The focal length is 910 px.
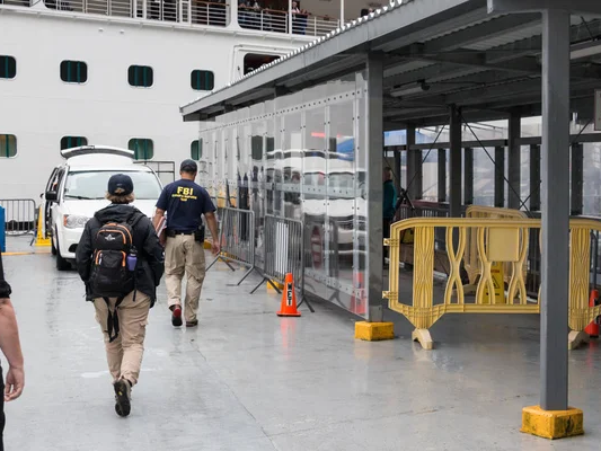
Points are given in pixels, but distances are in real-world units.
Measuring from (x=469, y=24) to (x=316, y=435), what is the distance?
4.42 meters

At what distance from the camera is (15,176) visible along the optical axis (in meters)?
26.0

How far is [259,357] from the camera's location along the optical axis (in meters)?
9.06

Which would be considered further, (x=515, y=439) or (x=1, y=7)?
(x=1, y=7)

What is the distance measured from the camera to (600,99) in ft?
30.5

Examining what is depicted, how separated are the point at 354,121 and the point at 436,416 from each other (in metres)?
4.49

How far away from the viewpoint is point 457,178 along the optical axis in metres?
16.4

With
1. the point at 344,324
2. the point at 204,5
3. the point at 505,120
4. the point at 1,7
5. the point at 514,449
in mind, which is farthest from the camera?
the point at 204,5

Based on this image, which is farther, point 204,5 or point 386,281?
point 204,5

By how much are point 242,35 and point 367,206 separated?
65.9 feet

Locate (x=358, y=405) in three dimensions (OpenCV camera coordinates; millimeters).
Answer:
(456, 1427, 7191)

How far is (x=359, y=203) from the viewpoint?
10.3m

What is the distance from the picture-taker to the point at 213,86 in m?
28.3

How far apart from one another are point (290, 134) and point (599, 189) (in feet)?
15.0

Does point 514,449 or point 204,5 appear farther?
point 204,5

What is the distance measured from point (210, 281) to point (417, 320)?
632 cm

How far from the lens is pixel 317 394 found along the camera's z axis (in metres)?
7.56

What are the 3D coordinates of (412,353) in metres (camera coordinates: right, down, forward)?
(1.14, 1.30, 9.24)

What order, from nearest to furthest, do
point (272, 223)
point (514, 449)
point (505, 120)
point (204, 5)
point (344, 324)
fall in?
point (514, 449)
point (344, 324)
point (272, 223)
point (505, 120)
point (204, 5)

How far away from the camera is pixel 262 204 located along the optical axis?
50.4 feet

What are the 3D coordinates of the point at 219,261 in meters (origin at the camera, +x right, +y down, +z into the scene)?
(-1.67, 0.73, 18.56)

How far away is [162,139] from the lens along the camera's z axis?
1101 inches

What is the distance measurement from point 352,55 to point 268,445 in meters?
5.39
